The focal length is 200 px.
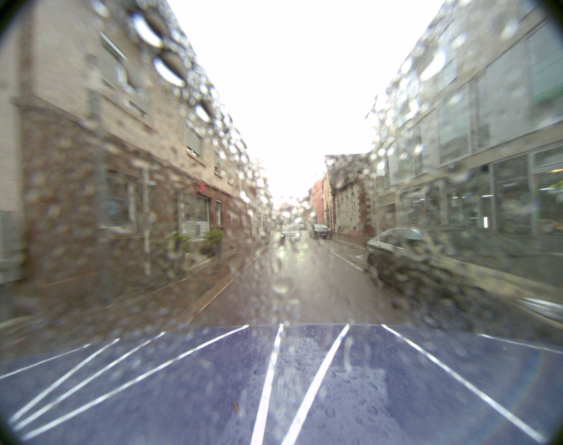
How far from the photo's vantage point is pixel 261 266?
795 centimetres

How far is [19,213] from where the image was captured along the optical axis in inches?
118

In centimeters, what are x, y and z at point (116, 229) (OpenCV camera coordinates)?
(-393, 10, 467)

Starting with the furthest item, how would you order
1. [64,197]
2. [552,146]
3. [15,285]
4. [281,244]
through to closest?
[281,244]
[552,146]
[64,197]
[15,285]

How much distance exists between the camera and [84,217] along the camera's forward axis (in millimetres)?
3737

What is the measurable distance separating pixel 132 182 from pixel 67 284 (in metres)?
2.61

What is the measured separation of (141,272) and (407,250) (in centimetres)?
624

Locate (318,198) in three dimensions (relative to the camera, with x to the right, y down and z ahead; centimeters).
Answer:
(777, -566, 4225)

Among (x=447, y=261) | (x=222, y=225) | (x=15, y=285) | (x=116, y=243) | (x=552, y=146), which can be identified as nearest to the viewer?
(x=15, y=285)

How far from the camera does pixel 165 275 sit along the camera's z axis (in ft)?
17.0

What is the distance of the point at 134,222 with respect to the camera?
16.5 ft

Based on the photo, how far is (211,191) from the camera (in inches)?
390

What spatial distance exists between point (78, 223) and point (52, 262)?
771mm

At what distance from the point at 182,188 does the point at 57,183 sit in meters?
3.78

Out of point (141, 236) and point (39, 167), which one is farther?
point (141, 236)

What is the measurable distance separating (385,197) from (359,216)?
219 inches

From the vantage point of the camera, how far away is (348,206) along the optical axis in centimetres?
2291

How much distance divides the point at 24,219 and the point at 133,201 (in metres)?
2.14

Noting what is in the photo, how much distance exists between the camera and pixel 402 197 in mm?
10814

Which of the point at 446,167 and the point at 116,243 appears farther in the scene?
the point at 446,167

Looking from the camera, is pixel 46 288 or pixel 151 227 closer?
pixel 46 288

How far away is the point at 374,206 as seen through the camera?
596 inches

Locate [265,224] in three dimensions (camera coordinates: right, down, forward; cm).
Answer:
(-252, -1, 3002)
